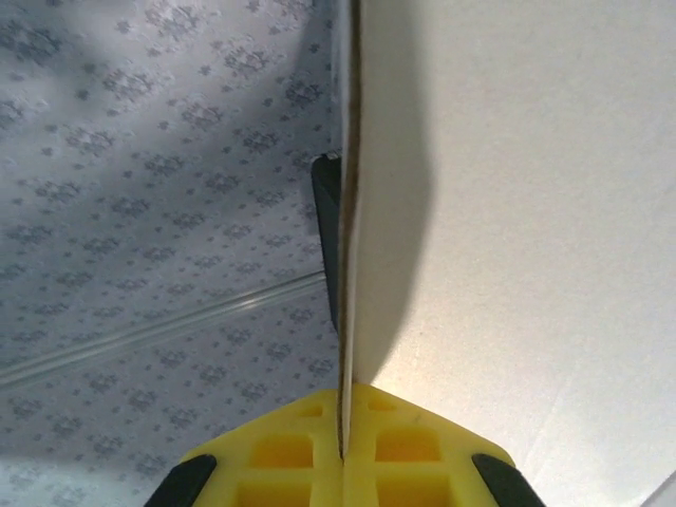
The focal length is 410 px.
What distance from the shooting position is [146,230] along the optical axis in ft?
2.025

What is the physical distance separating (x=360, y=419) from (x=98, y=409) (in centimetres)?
83.7

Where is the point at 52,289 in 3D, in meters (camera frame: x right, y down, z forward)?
(-0.450, 0.056, 0.641)

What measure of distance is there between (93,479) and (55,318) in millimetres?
276

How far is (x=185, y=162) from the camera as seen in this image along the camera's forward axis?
0.547 m

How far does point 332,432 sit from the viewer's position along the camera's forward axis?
7.1cm

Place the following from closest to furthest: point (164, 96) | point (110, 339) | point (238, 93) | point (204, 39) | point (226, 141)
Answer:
point (204, 39) < point (164, 96) < point (238, 93) < point (226, 141) < point (110, 339)

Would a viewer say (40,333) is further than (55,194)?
Yes

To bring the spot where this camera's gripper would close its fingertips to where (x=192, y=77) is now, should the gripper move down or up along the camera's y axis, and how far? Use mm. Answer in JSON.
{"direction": "up", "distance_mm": 234}

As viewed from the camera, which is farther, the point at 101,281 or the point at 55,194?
the point at 101,281

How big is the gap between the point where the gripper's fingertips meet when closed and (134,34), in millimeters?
451

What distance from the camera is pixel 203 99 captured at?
487 mm

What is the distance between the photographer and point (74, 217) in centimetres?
55.0

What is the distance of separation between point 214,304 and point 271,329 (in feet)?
0.417

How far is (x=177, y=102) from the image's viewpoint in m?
0.478

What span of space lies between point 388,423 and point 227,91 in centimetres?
49.3

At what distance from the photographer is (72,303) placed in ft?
2.241

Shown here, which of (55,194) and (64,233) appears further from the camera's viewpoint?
(64,233)

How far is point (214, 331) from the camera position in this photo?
0.826 metres

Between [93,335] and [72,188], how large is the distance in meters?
0.379

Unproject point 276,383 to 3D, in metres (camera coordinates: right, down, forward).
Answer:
(-0.118, 0.242, 0.767)

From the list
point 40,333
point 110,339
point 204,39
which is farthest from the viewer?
point 110,339

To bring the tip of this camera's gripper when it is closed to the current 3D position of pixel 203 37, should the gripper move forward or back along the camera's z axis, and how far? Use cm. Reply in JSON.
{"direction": "forward", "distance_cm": 33.7}

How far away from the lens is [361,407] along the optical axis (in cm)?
8.1

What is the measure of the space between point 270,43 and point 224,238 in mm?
337

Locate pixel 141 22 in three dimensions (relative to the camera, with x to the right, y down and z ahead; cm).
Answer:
(-19.4, -22.6, 39.9)

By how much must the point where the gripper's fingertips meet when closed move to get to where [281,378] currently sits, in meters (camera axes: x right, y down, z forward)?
(-0.110, 0.198, 0.679)
